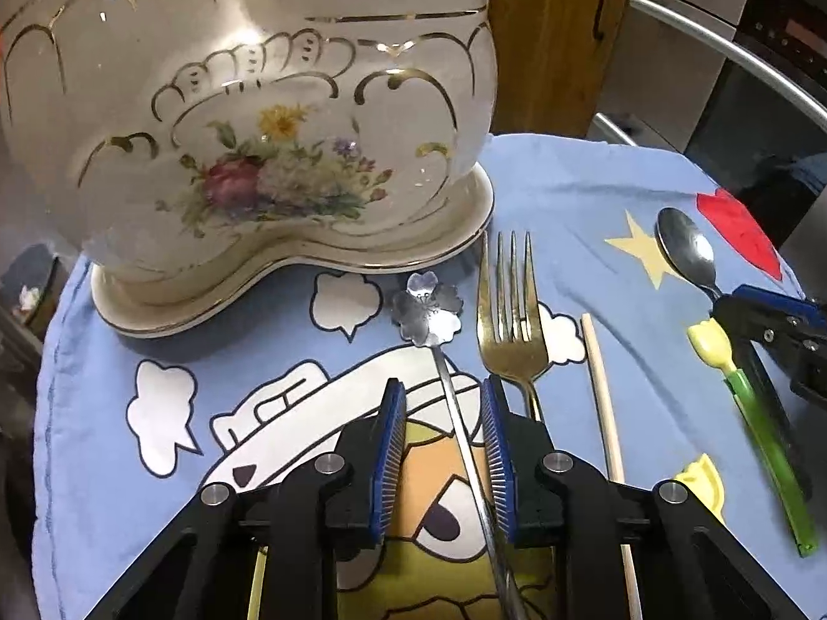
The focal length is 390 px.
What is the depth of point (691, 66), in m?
0.368
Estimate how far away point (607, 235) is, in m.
0.186
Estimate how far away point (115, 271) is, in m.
0.095
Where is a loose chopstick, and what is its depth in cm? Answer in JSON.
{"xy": [601, 384], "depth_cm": 13.5}
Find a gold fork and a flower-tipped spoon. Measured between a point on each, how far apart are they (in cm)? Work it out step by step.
Gold fork: pixel (510, 321), depth ≈ 15.2 cm
Flower-tipped spoon: pixel (426, 310), depth ≈ 15.1 cm
Difference across the image ≈ 3.4 cm
Depth difference = 15.2 - 15.1 = 0.1 cm
Straight-line distance = √(difference across the image² + depth difference²) = √(3.4² + 0.1²) = 3.4 cm
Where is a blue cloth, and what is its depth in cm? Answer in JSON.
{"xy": [570, 184], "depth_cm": 20.3}
